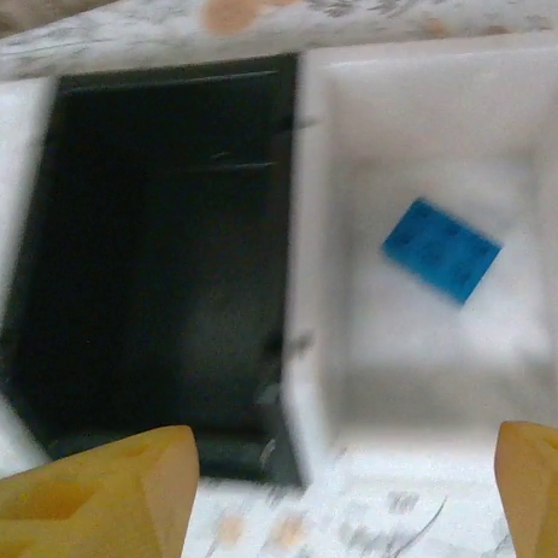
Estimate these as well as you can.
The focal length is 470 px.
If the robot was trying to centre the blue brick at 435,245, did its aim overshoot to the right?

no

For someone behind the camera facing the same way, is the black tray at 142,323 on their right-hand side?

no

